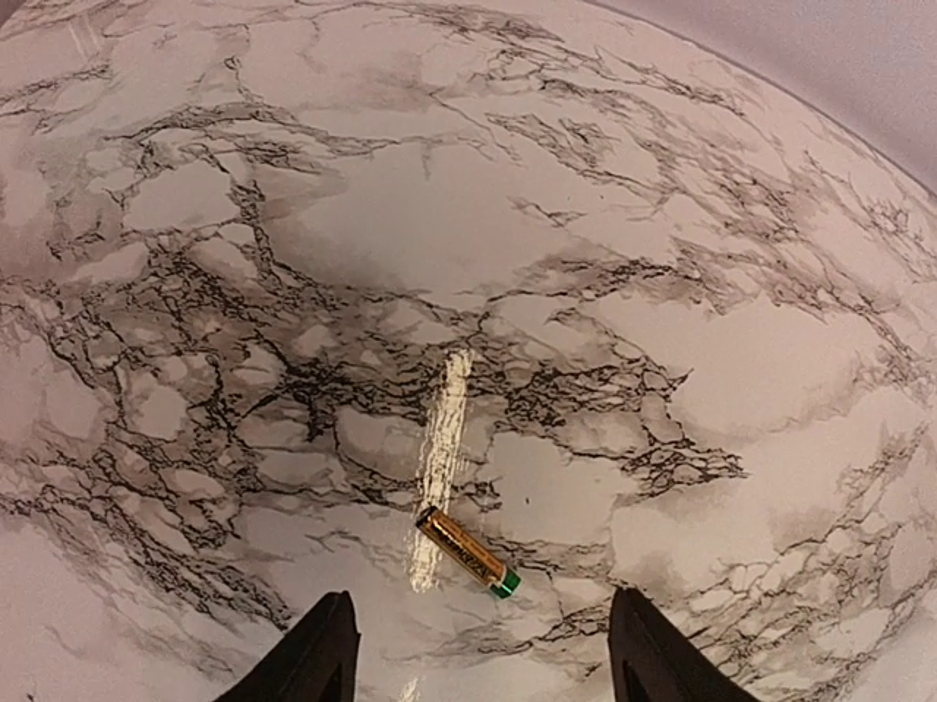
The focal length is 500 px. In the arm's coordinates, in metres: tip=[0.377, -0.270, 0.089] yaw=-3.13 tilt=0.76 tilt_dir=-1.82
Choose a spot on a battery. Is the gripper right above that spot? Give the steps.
Battery: pixel (444, 533)
Spot straight below the gripper: (431, 573)
Error right in the image ≈ 0.004 m
Error up in the image ≈ 0.016 m
Image right, in the arm's axes = (cos(yaw), sin(yaw)) = (cos(-3.13), sin(-3.13)) = (-1.000, -0.012)
Image up, in the arm's axes = (-sin(yaw), cos(yaw)) = (0.012, -1.000)
Move = error right × image right + error up × image up = 0.004 × (-1.000, -0.012) + 0.016 × (0.012, -1.000) = (-0.004, -0.016) m
New position = tip + move = (0.377, -0.270) + (-0.004, -0.016) = (0.373, -0.286) m
Length of the move = √((-0.004)² + (-0.016)²) = 0.016 m
Lined up (within 0.02 m)? 0.016 < 0.02, so yes
